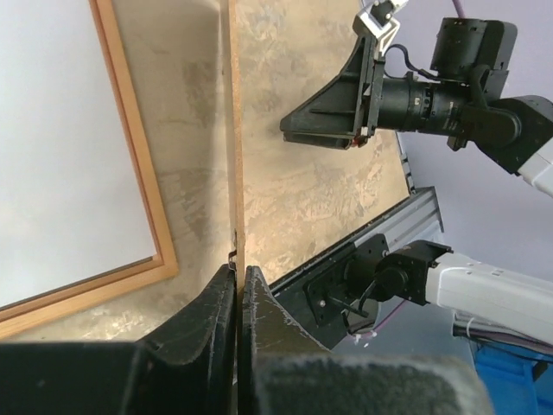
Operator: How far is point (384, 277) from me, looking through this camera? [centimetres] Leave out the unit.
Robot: 49.2
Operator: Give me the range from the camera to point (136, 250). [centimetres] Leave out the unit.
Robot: 38.4
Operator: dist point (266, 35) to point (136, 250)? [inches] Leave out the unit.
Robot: 13.4
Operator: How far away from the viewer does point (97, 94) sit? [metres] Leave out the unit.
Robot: 0.369
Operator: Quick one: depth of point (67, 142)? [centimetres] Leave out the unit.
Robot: 34.9
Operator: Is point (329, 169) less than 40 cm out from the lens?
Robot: nope
